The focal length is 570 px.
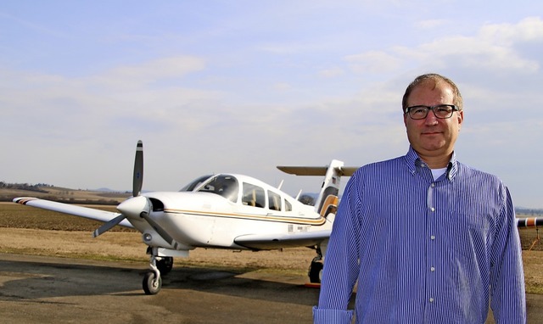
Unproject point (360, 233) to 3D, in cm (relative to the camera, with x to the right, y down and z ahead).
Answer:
(37, 30, 239)

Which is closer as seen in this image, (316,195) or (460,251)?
(460,251)

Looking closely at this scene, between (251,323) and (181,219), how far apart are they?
10.6 ft

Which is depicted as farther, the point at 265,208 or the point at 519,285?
the point at 265,208

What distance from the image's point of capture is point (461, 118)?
2.52 m

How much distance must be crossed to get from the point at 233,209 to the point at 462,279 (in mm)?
9550

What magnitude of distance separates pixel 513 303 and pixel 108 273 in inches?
445

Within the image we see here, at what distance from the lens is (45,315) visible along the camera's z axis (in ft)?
26.1

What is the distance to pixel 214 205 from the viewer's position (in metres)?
11.3

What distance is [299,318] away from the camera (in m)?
8.45

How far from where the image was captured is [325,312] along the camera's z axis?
7.38 feet

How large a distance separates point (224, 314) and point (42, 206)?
8.88 m

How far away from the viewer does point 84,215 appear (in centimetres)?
1517

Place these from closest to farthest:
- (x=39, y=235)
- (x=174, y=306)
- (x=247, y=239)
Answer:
1. (x=174, y=306)
2. (x=247, y=239)
3. (x=39, y=235)

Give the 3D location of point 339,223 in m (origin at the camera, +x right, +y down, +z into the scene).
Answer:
(0.29, 0.26, 2.39)

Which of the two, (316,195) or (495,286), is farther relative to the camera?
(316,195)

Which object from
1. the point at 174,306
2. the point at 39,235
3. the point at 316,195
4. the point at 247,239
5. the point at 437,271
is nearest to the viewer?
the point at 437,271

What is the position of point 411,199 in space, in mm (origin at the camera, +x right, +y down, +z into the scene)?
(571, 154, 2332)

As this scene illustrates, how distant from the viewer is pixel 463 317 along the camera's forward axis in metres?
2.24

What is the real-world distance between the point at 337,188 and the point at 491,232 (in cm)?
1359

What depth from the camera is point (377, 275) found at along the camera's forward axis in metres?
2.30

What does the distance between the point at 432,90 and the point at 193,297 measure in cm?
832

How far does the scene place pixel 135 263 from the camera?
14805mm
